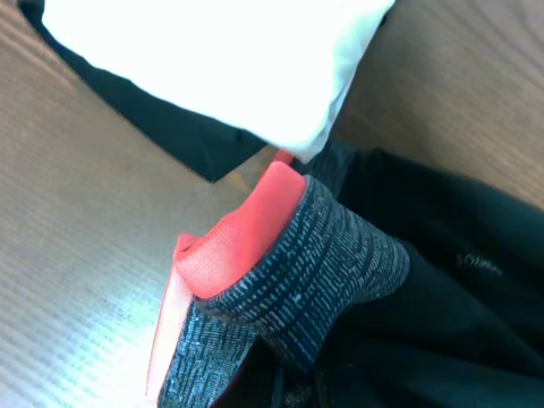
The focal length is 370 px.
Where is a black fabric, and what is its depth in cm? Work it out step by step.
Location: (206, 143)
Edge pixels: (40, 36), (239, 163)
Size in pixels = √((239 - 40)² + (163 - 36)²) = 236 px
Real size ≈ 15.3 cm
Depth = focal length · real size / size in pixels = 370 · 15.3 / 236 = 24.0 cm
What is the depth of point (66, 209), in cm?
23.3
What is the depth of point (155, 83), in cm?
20.3
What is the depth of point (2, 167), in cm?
23.0
